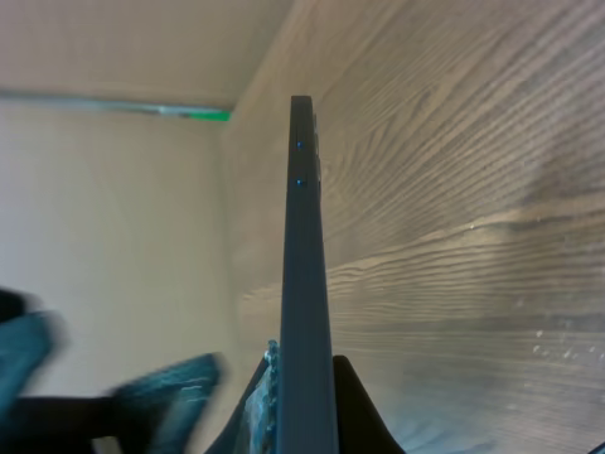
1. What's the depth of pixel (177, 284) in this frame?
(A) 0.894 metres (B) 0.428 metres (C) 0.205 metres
A
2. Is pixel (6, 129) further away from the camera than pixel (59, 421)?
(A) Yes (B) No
A
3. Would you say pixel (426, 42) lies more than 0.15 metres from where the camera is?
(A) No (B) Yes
B
